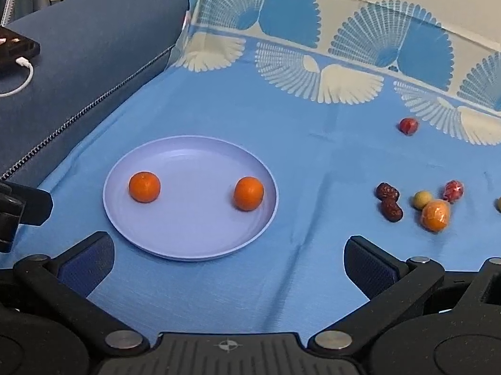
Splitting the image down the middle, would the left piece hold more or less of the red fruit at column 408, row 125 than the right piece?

less

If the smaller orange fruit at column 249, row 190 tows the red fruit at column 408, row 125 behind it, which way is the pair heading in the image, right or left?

left

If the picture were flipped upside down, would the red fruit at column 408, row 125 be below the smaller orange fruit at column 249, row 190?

yes

